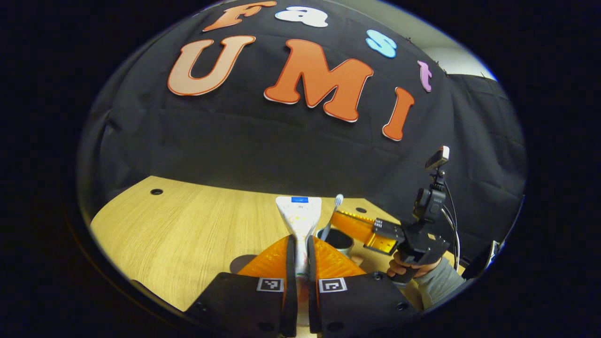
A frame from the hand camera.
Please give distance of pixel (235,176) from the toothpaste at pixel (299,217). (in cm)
Around 59.3 centimeters.
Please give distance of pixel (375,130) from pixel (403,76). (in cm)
Around 49.3 centimeters.
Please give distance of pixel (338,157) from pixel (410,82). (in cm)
Around 77.9 centimeters.
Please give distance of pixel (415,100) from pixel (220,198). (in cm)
Around 129.1 centimeters.
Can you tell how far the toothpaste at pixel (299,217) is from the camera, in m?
Around 0.136 meters.
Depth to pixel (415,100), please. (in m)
Around 0.661 meters.
